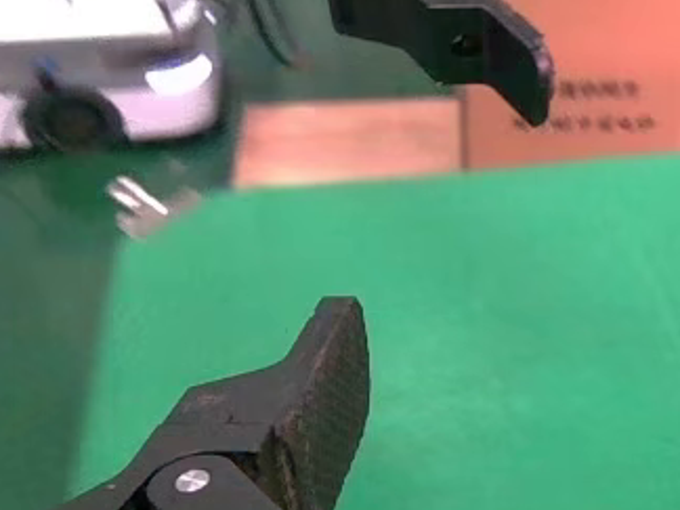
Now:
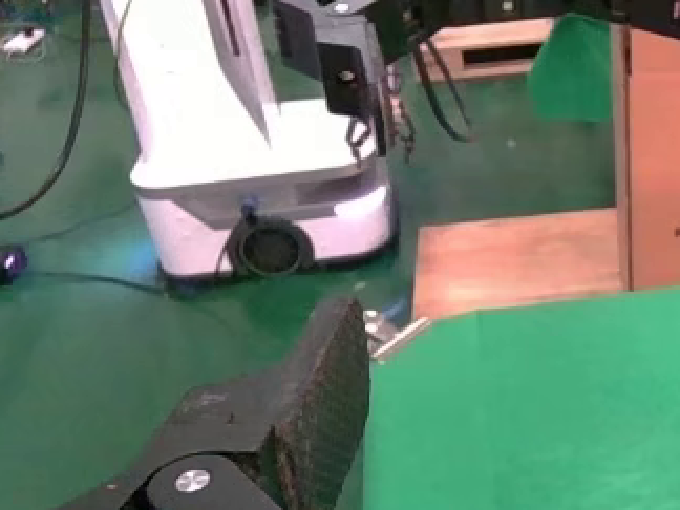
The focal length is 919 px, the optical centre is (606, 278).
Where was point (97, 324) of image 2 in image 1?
out of view
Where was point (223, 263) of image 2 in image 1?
[17, 134]
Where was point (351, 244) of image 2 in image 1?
[170, 122]
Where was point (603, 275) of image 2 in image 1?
[438, 164]
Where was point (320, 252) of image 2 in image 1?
[132, 129]
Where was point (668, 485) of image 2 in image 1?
[443, 381]
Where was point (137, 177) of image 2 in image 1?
out of view
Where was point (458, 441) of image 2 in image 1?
[211, 327]
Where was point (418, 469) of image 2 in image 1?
[158, 356]
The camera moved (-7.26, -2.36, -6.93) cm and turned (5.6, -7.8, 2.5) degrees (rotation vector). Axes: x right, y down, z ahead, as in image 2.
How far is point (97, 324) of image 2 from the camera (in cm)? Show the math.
Match in image 1: out of view, so can't triangulate
Depth by eye ≈ 207.6 cm
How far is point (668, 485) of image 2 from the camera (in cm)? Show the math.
Match in image 1: (443, 381)
Lens distortion: small
Without the rotation = (443, 381) rotated by (-5.6, 7.8, -2.5) degrees = (575, 476)
Disparity in x = 575 - 668 = -93 px
Pixels from centre = 575 - 606 = -31 px
Depth = (focal length × move right - pixels from centre × move ahead) / disparity = (919 × (-7.26) - (-31) × (-6.93)) / (-93) = (-6671.94 - 214.83) / (-93) = -6886.77 / (-93) = 74.1 cm
